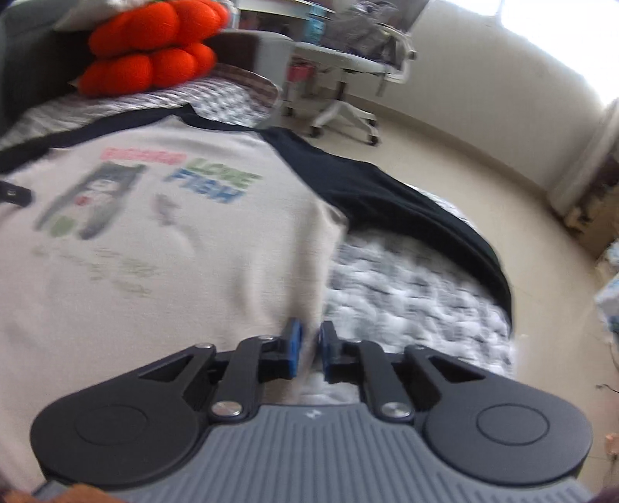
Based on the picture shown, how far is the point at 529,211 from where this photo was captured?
1.473 m

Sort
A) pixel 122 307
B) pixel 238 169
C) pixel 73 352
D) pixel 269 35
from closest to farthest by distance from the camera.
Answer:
pixel 73 352 < pixel 122 307 < pixel 238 169 < pixel 269 35

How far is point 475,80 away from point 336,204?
2.073 metres

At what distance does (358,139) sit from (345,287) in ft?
4.913

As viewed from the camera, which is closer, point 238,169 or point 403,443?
point 403,443

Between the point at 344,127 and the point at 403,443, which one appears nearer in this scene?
the point at 403,443

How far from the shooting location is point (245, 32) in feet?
1.950

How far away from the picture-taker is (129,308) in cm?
15.2

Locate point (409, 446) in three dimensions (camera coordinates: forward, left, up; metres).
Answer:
(0.044, -0.019, -0.036)

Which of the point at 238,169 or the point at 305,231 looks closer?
the point at 305,231

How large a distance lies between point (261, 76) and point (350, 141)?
895 mm

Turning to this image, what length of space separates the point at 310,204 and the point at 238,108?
51.8 cm

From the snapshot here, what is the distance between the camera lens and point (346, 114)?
1.499 m

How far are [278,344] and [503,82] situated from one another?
2.268 meters

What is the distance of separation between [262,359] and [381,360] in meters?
0.037

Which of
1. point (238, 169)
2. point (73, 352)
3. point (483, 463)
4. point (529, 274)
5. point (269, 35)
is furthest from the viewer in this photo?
point (529, 274)

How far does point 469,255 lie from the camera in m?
0.247

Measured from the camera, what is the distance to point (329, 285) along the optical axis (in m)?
0.198

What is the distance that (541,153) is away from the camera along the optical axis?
1533mm

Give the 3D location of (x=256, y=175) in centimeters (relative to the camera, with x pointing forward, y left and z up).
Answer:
(27.5, 5.5, 8.1)

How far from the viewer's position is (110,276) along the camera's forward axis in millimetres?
164

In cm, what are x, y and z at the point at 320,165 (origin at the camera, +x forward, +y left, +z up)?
(29.5, -1.0, 9.6)

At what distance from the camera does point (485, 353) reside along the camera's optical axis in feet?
0.619
